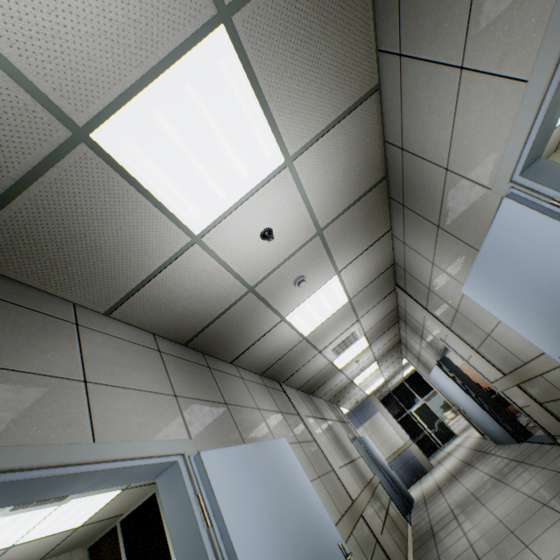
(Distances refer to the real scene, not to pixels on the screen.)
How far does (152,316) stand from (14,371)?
4.02ft

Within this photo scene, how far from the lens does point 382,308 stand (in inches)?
234

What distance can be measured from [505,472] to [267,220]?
6.23m

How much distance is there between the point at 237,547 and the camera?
1655 mm

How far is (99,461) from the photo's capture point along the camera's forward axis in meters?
1.42

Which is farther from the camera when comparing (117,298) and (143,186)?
(117,298)

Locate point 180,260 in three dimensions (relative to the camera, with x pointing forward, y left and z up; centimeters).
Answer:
(238, 84, 17)

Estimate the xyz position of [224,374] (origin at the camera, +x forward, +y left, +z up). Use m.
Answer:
(3.54, 0.70, -1.20)

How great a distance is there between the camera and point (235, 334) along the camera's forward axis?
11.7ft

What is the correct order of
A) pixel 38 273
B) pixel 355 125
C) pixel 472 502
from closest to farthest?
1. pixel 38 273
2. pixel 355 125
3. pixel 472 502

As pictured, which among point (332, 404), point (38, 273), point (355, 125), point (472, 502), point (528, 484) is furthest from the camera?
point (332, 404)

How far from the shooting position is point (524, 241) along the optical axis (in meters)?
2.06

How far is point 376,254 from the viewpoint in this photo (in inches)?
166

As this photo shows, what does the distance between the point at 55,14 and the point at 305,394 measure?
23.2 feet

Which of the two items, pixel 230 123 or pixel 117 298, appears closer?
pixel 230 123

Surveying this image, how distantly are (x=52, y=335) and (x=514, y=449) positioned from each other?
8.05 metres

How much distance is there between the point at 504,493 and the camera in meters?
4.31

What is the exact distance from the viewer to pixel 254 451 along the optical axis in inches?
97.3

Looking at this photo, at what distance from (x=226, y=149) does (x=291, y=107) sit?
22.7 inches

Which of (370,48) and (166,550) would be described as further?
(166,550)

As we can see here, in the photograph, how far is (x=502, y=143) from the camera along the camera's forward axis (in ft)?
6.02

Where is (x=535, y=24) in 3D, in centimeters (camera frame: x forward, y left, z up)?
(131, -120, 120)

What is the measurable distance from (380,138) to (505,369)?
12.6 ft
